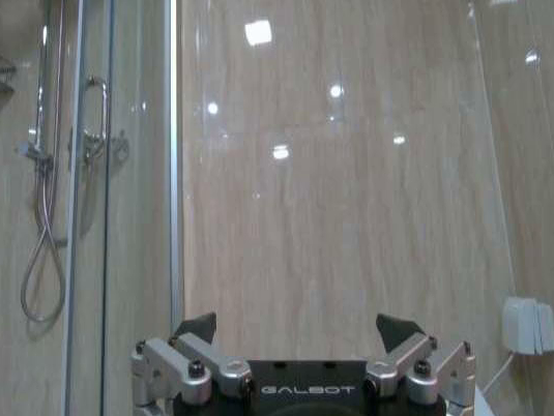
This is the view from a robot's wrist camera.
The camera depth at point (458, 162) is 43.6 inches.
Seen from the camera, point (354, 182) lies at a depth of 45.0 inches.
From the viewpoint of this photo, point (486, 23) is 43.9 inches away.
The camera is separated from point (228, 50) by 49.2 inches.
As far as I can tell, point (243, 319) is 44.5 inches from the camera.
The distance between the lens and point (290, 246) is 45.2 inches.
Point (249, 278) sits 45.3 inches from the camera.
